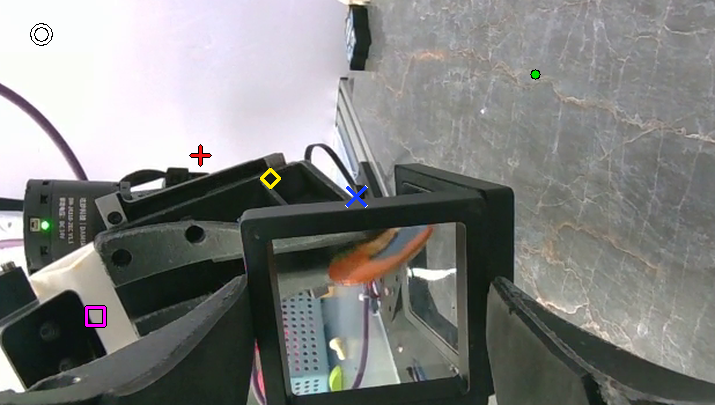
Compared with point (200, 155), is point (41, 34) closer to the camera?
yes
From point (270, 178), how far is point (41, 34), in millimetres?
578 millimetres
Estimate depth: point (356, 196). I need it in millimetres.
592 millimetres
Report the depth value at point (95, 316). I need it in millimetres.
216 millimetres
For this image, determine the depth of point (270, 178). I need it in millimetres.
244 millimetres
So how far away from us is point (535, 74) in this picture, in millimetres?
251 millimetres
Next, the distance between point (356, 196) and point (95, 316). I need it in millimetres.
397 millimetres
